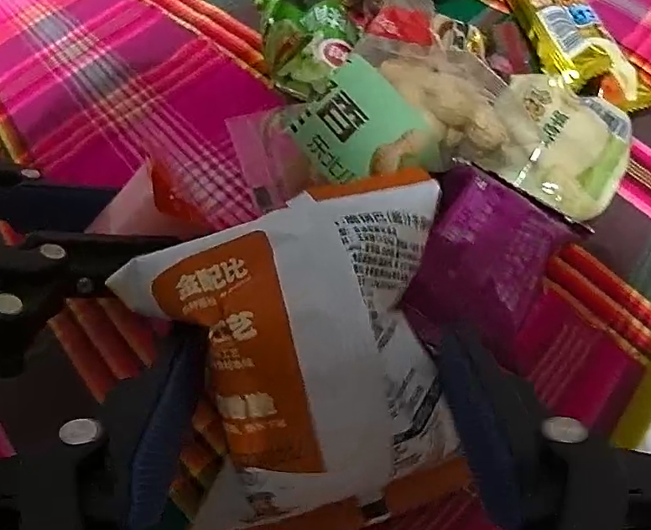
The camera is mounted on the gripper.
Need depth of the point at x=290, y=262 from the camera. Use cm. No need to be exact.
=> 10 cm
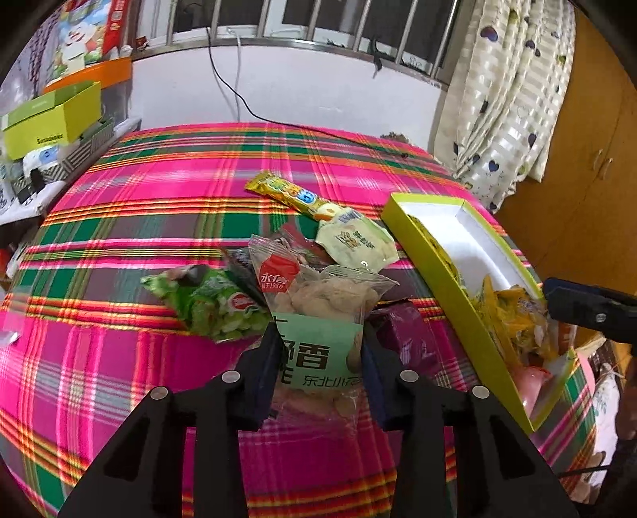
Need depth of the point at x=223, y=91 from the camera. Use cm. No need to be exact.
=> 54 cm
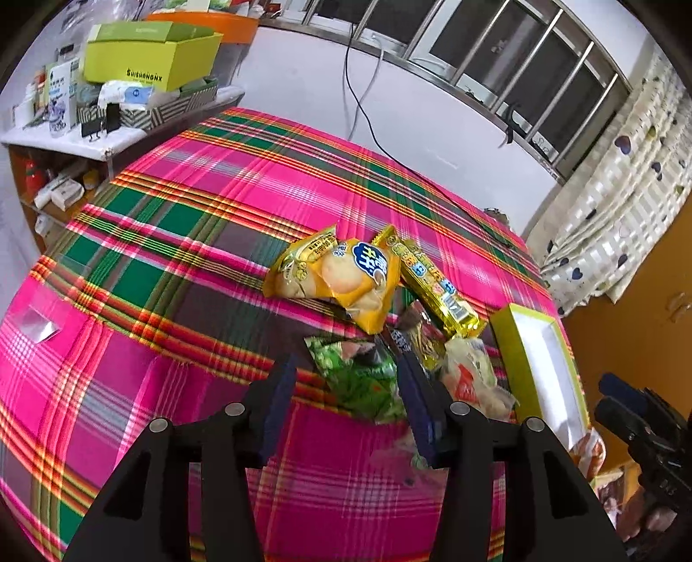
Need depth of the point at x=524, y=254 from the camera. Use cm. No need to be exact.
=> 52 cm
